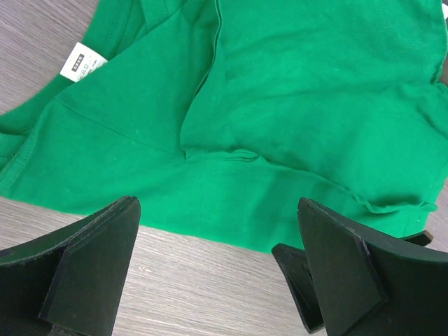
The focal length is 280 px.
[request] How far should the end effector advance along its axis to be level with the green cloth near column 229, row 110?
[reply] ~14.8cm.
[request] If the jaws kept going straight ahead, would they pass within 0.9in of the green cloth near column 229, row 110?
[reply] Nope.
